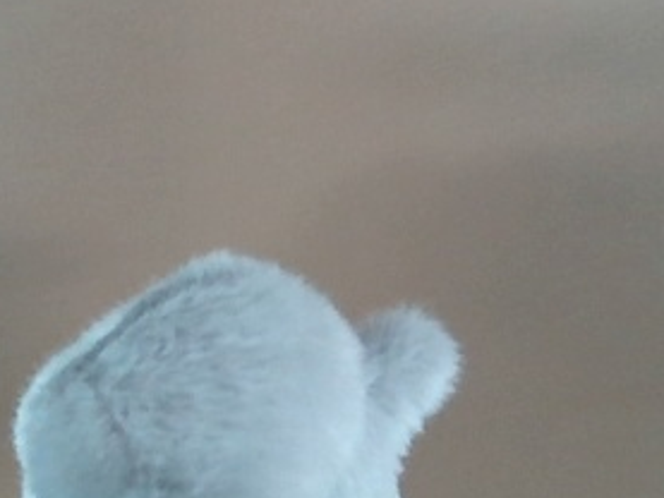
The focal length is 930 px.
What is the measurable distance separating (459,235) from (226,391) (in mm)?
284

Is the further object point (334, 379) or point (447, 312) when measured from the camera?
point (447, 312)

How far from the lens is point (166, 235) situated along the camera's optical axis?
389mm

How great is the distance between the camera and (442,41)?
39.0 centimetres

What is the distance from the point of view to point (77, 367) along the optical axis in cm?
13.9

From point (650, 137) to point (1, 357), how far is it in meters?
0.297

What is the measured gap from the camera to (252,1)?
371mm

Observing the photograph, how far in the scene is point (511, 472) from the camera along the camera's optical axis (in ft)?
1.465

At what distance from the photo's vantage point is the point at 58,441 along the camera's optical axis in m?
0.133

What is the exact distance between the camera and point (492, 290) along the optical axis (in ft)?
1.383

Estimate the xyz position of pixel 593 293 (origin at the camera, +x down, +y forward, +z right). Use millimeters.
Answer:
(20, 431, 116)

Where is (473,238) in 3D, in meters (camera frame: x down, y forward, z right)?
(-0.005, 0.414, 0.061)

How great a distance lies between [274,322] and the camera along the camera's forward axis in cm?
15.1

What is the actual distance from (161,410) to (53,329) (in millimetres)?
272

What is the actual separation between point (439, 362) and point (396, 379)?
0.011 metres

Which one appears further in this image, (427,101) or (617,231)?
(617,231)

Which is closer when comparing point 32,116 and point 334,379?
point 334,379
